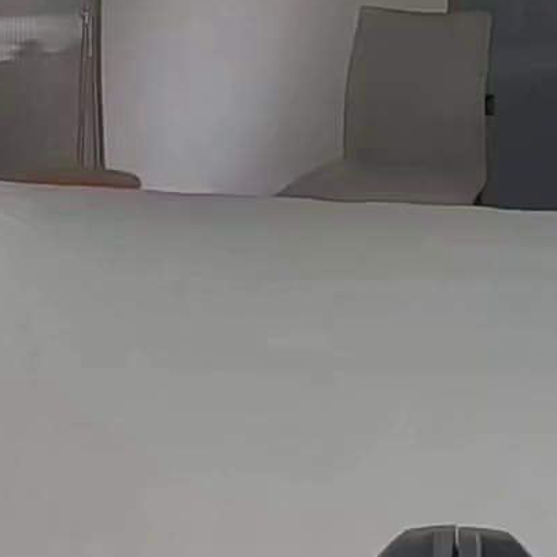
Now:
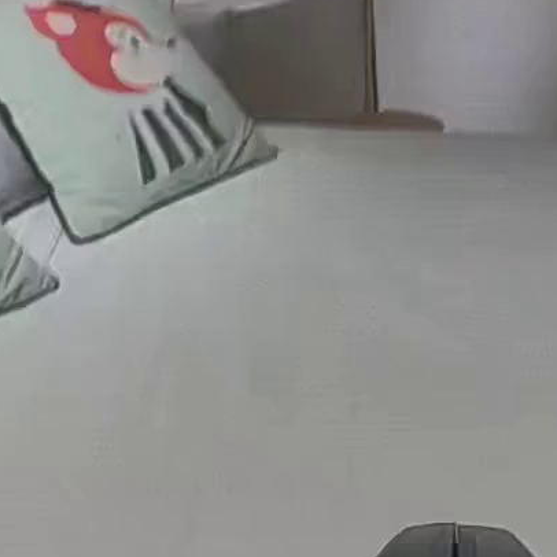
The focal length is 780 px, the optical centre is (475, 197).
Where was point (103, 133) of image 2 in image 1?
out of view
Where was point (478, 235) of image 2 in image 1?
[106, 281]
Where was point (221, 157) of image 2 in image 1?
out of view
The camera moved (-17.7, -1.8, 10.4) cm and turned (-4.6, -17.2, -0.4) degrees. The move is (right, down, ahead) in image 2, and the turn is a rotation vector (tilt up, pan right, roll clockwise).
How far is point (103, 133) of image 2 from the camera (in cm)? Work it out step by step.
Same point in image 1: out of view, so can't triangulate
Depth ≈ 97.7 cm
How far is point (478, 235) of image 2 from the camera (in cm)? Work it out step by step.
Same point in image 1: (106, 281)
Lens distortion: too large to triangulate
Depth ≈ 90.9 cm
